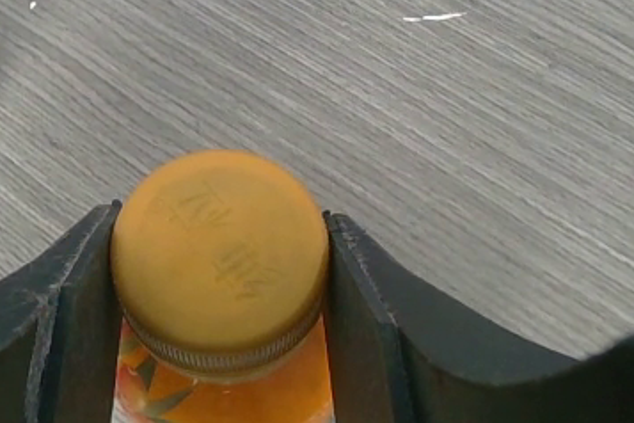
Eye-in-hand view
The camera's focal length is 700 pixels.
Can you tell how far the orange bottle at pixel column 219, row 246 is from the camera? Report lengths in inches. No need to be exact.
5
